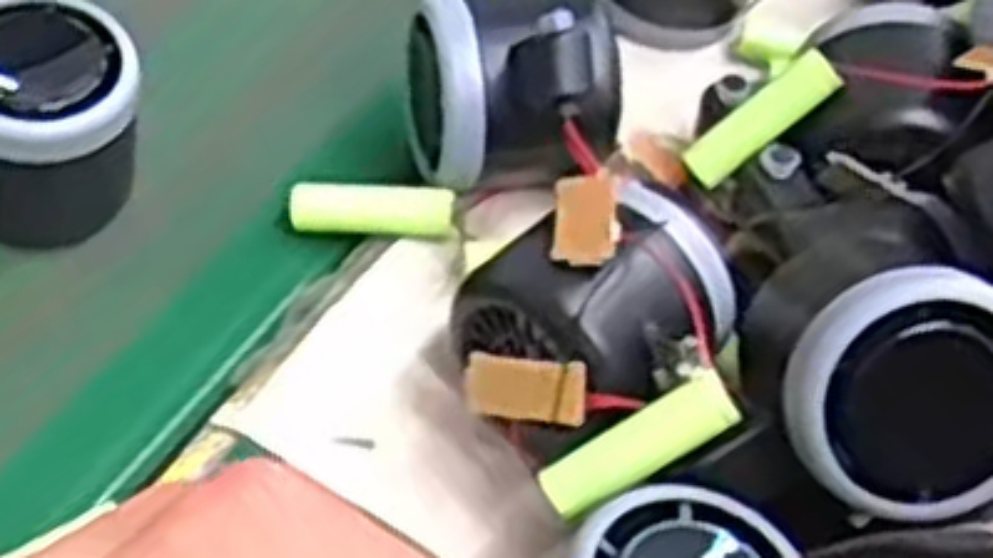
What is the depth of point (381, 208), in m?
0.48
